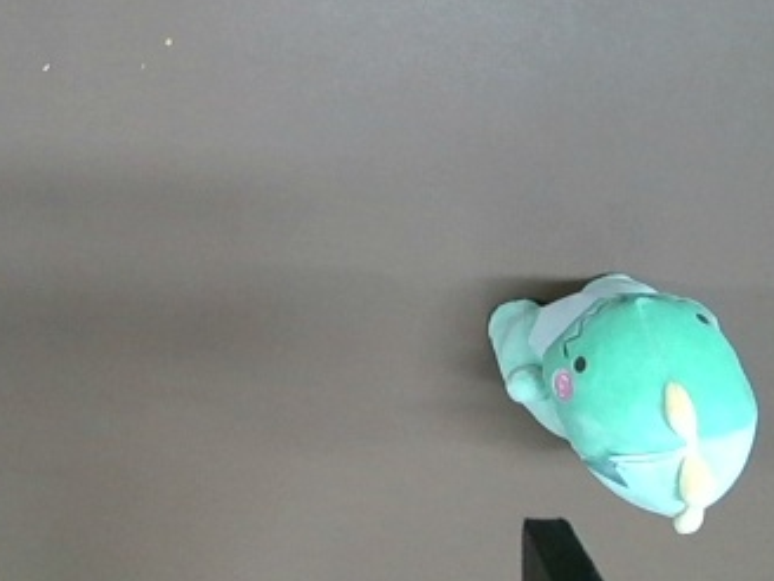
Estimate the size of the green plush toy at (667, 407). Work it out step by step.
True size ≈ 14.6 cm
Edges: (555, 302), (738, 473)
Size in the image = √((738 - 555)² + (473 - 302)²) = 250 px
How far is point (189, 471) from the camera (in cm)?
63.7
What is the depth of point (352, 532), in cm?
64.4
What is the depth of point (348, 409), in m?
0.63
